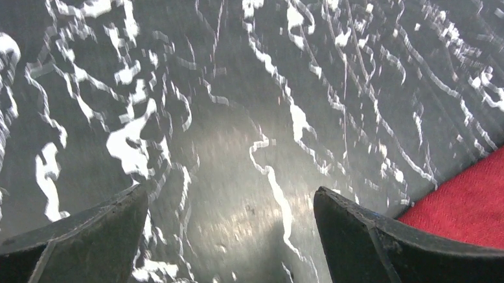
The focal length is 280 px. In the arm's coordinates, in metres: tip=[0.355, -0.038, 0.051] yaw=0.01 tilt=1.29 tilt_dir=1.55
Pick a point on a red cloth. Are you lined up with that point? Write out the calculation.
Red cloth: pixel (480, 201)
Where the gripper would land if lowered straight down: (224, 207)
Offset right in the image ~ 0.163 m
Offset up in the image ~ 0.002 m
Image right, in the arm's axes = (cos(yaw), sin(yaw)) = (cos(0.01), sin(0.01)) = (1.000, 0.010)
Image up, in the arm's axes = (-sin(yaw), cos(yaw)) = (-0.010, 1.000)
Move = offset right * image right + offset up * image up = 0.163 * (1.000, 0.010) + 0.002 * (-0.010, 1.000) = (0.163, 0.004) m
New position = tip + move = (0.355, -0.038) + (0.163, 0.004) = (0.518, -0.034) m
Length of the move = sqrt(0.163**2 + 0.004**2) = 0.163 m
Lined up (within 0.02 m)? 0.163 >= 0.02, so no
